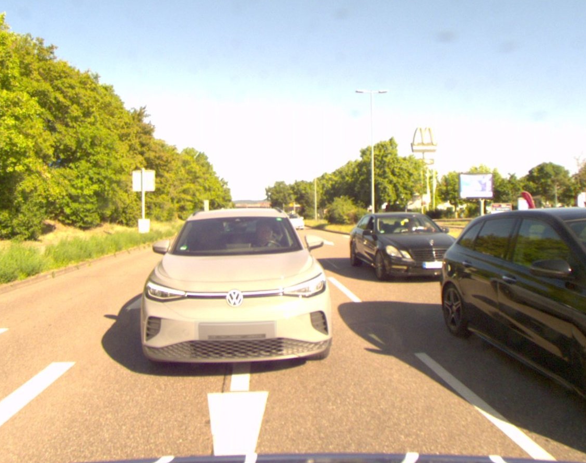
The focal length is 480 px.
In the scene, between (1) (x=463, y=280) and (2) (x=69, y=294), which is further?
(2) (x=69, y=294)

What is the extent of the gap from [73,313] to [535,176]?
239ft

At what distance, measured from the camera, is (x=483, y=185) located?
54841 mm

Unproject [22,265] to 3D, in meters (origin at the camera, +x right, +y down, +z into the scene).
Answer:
(-6.59, 0.81, 10.98)

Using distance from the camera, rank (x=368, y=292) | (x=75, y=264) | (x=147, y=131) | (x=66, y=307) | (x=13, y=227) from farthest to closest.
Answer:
(x=147, y=131) > (x=13, y=227) > (x=75, y=264) > (x=368, y=292) > (x=66, y=307)

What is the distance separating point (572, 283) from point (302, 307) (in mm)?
3242

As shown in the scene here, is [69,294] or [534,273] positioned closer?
[534,273]

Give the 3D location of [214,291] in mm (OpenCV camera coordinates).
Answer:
(-753, 555, 4415)

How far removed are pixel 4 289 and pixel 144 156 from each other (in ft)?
127

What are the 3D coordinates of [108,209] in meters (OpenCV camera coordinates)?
(-13.00, -1.57, 32.16)

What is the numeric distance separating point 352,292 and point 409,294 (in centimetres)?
111

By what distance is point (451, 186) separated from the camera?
79.6 m

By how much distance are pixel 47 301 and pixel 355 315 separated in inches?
246

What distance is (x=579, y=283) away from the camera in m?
4.62

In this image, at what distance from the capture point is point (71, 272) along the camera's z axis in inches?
533

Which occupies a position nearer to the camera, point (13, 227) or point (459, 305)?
point (459, 305)

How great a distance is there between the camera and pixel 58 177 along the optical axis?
21.8 m

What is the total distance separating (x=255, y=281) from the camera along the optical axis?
15.0 feet

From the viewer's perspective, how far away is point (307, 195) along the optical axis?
70662mm

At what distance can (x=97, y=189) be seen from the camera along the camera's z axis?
92.1ft

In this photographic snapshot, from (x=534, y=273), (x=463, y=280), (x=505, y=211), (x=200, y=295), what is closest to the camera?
(x=200, y=295)

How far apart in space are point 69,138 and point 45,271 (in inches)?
647

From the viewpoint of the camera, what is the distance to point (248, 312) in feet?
13.7
